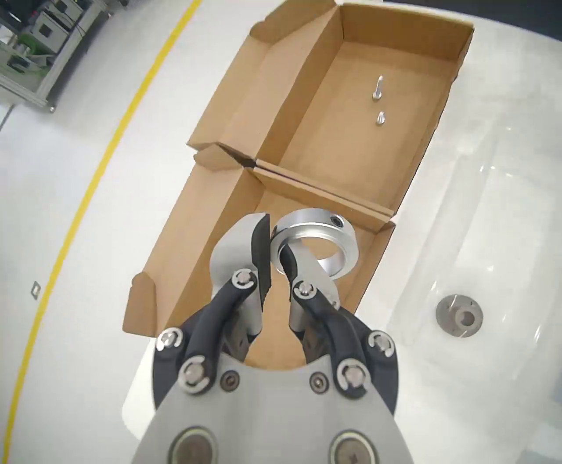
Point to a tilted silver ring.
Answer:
(340,256)

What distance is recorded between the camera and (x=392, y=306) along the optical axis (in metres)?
0.298

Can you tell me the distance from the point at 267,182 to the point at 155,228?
4.029 feet

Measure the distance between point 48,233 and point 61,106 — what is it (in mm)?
1249

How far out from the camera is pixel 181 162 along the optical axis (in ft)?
4.386

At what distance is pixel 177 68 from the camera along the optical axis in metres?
1.484

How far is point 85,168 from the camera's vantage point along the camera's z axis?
1588 mm

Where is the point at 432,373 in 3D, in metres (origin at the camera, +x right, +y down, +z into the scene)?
(0.217, 0.189, 0.270)

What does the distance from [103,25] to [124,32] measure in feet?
1.480

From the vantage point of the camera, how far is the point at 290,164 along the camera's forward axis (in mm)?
375

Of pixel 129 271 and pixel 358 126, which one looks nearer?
pixel 358 126

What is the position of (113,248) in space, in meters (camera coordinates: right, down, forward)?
(-1.090, 0.088, 1.385)

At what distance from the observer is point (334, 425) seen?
0.164 feet

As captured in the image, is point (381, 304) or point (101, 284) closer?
point (381, 304)

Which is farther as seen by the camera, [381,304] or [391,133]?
[391,133]

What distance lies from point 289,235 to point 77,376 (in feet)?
6.692

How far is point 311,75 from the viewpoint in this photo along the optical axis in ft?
1.161

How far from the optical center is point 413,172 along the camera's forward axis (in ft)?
0.866
